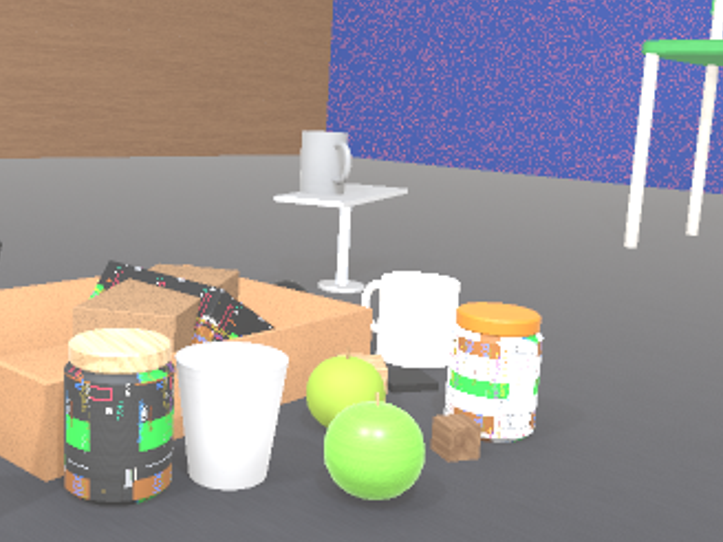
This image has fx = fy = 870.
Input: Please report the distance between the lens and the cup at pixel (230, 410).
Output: It's roughly 630 mm from the lens.
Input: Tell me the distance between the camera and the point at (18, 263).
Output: Maybe 1426 mm.
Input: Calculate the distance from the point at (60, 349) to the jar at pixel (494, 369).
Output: Around 488 mm.
